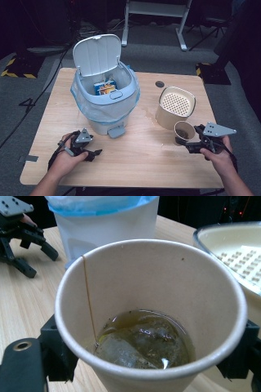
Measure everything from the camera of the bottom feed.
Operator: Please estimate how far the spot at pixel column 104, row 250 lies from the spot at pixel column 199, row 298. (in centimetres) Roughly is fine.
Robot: 5
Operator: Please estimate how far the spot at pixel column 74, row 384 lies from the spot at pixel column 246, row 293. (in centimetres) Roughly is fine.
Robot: 18
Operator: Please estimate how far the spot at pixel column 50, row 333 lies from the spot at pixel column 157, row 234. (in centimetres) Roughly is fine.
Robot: 50
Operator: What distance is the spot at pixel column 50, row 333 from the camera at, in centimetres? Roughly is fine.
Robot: 7
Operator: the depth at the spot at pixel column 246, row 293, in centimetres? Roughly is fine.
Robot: 12
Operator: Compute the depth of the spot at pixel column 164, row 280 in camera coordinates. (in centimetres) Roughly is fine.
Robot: 10
